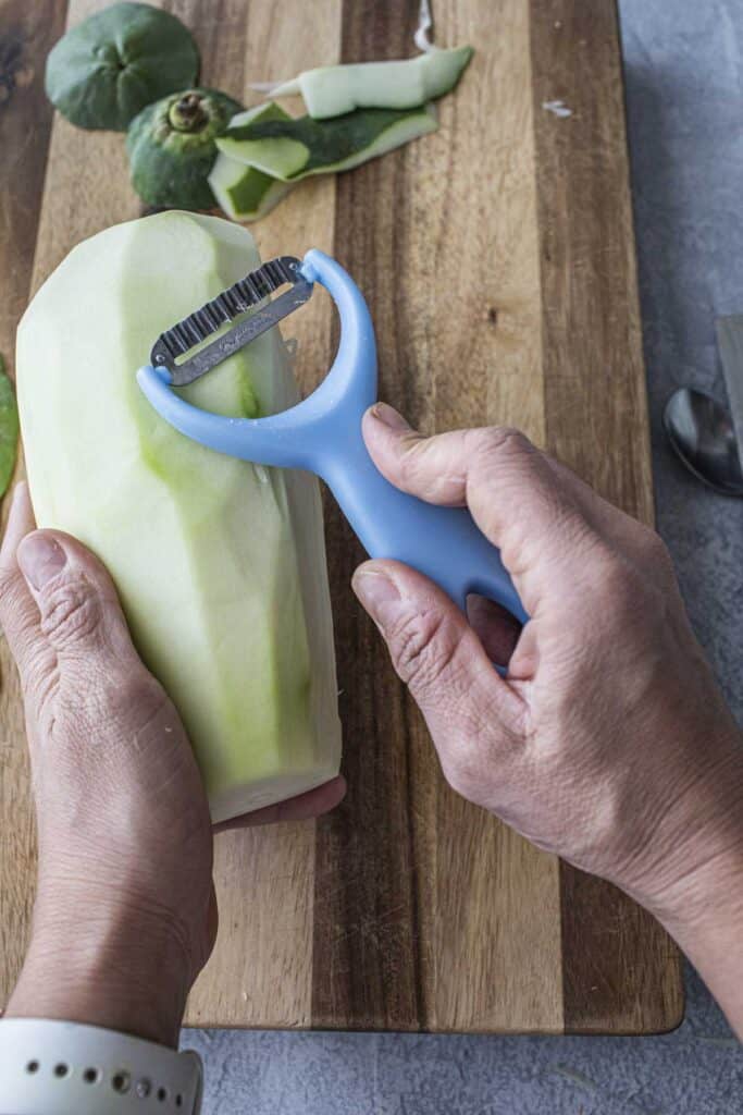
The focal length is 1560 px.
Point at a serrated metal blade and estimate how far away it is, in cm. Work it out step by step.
Position in the image: (226, 315)
Endpoints: (153, 367), (300, 271)
Span in pixels = sqrt((300 - 153)^2 + (367 - 271)^2) = 176 px
Actual span: about 6.0 cm
Depth = focal length * actual span / span in pixels = 1560 * 6.0 / 176 = 53.2 cm
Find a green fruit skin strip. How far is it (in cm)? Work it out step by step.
Position in the image: (324, 139)
Endpoints: (222, 150), (435, 124)
Span in pixels = sqrt((435 - 222)^2 + (150 - 124)^2) = 215 px
Actual span: about 9.0 cm
Depth = focal length * actual span / span in pixels = 1560 * 9.0 / 215 = 65.3 cm
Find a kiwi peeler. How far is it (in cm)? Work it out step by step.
Position in the image: (321, 426)
Endpoints: (203, 306), (521, 620)
Span in pixels = sqrt((521 - 203)^2 + (620 - 306)^2) = 447 px
Actual span: about 14.8 cm
Depth = focal length * actual span / span in pixels = 1560 * 14.8 / 447 = 51.7 cm
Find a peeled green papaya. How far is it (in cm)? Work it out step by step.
Position in the image: (186, 506)
Endpoints: (97, 239), (288, 796)
Span in pixels = sqrt((288 - 97)^2 + (796 - 239)^2) = 589 px
Actual span: about 19.8 cm
Depth = focal length * actual span / span in pixels = 1560 * 19.8 / 589 = 52.4 cm
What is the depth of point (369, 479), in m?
0.510
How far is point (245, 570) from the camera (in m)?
0.517
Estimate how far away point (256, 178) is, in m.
0.641
